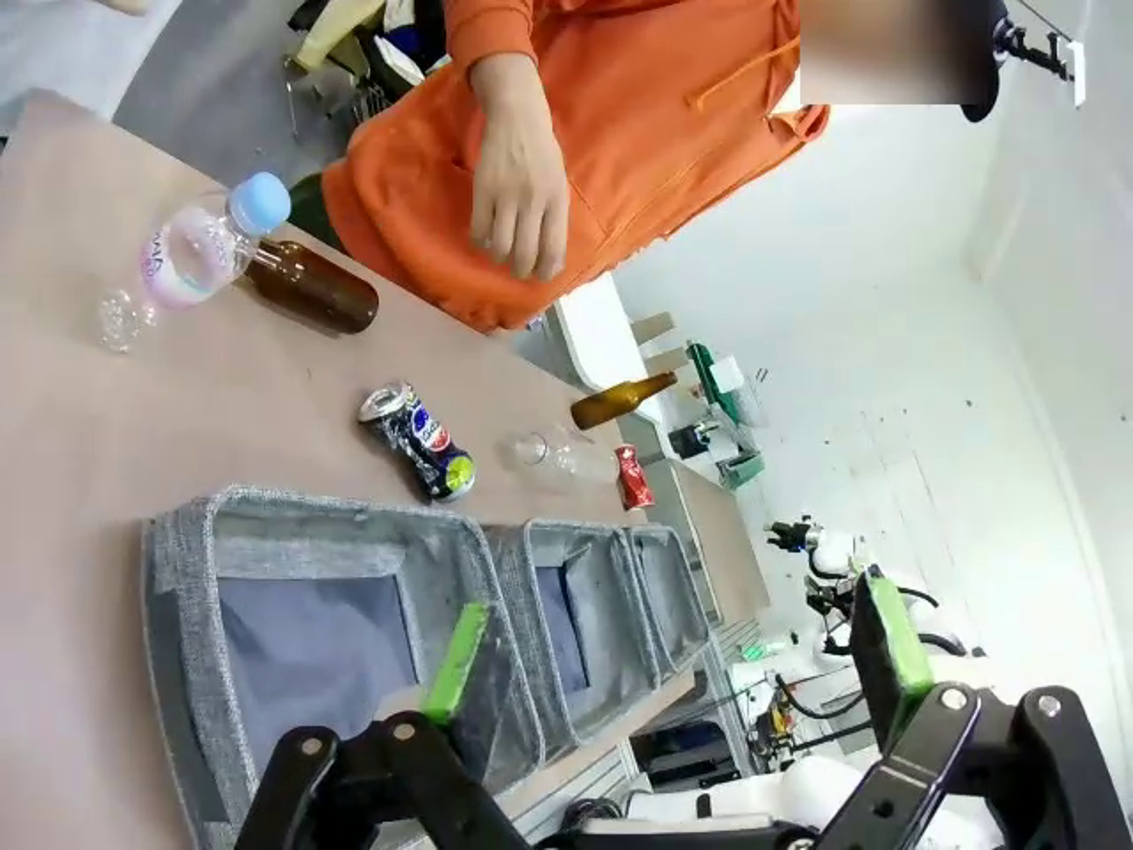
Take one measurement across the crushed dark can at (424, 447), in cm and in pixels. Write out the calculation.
Actual span ≈ 13.0 cm
Endpoints: (375, 392), (465, 492)
Span in the image = √((465 − 375)² + (492 − 392)²) = 135 px
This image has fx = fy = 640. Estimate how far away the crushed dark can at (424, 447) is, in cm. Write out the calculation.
Distance from the camera = focal length × actual span ÷ span in the image = 640 × 13.0 ÷ 135 = 61.6 cm
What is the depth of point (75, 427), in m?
0.31
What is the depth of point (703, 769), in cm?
236.1
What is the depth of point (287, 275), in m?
0.50
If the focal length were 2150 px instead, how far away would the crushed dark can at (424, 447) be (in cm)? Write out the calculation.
Distance from the camera = focal length × actual span ÷ span in the image = 2150 × 13.0 ÷ 135 = 207.0 cm
